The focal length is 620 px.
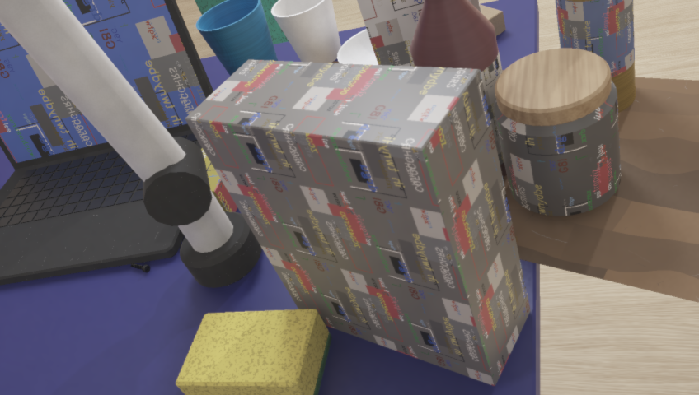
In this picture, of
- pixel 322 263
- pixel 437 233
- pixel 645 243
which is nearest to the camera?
pixel 437 233

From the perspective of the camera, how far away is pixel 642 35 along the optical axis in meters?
1.775

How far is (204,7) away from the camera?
228.5 centimetres

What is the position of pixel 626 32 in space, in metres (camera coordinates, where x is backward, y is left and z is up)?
(-0.507, -0.228, 0.136)

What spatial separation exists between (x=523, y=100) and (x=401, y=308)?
17.1cm

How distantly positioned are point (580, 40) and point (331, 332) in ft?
1.032

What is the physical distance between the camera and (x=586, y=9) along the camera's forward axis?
492 millimetres

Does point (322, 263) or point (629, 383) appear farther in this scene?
point (629, 383)

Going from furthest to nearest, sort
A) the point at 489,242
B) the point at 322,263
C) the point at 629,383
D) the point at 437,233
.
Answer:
the point at 629,383 → the point at 322,263 → the point at 489,242 → the point at 437,233

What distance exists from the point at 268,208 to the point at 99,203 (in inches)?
15.10

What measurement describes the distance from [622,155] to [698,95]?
9.7 centimetres

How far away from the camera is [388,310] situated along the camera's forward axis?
1.322 ft

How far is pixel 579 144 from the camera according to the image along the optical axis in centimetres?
43.1

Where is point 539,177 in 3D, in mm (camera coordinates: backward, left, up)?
(-459, -141, 15)

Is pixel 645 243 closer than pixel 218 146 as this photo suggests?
No

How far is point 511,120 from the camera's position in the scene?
0.447 meters

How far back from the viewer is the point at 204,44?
2.772 meters

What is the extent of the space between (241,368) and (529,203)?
25.2cm

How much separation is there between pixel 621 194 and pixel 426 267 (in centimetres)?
22.6

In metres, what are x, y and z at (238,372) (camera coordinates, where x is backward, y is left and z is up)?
(-0.427, 0.077, -0.121)

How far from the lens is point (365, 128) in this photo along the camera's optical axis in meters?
0.299

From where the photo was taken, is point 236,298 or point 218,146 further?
point 236,298

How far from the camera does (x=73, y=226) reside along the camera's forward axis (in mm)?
681
